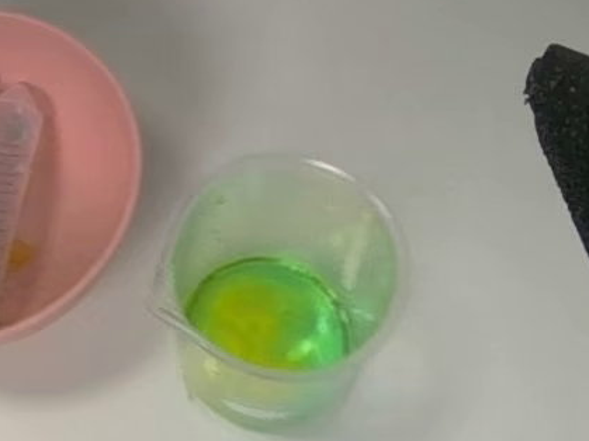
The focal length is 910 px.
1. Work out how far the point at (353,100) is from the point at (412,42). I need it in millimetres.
47 millimeters
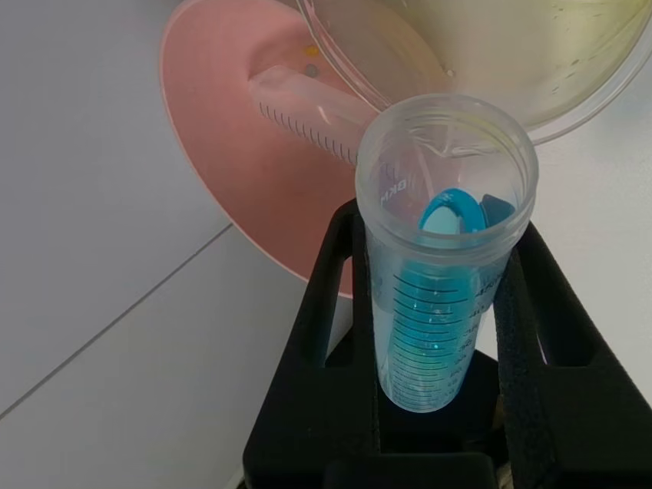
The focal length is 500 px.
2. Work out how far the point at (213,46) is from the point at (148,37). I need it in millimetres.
88 millimeters
